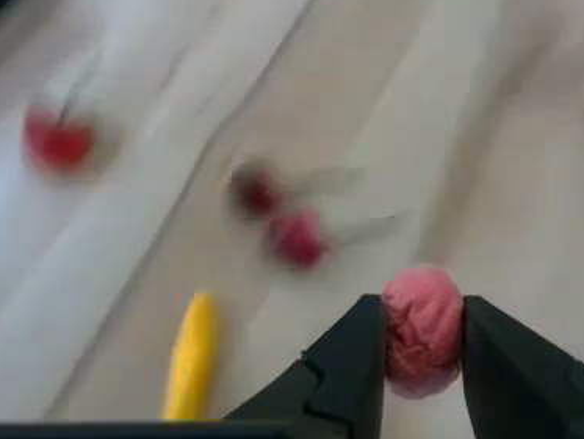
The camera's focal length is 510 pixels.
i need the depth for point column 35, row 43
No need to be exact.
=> 26 cm.
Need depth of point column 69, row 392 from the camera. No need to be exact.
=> 19 cm.
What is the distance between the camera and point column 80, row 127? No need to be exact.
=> 23 cm.
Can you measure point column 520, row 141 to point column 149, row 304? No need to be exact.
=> 17 cm.
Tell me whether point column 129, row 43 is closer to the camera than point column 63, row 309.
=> No.
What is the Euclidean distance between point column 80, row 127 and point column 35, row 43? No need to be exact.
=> 7 cm.
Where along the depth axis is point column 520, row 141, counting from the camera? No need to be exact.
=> 21 cm.
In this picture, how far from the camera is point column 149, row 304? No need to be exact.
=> 20 cm.
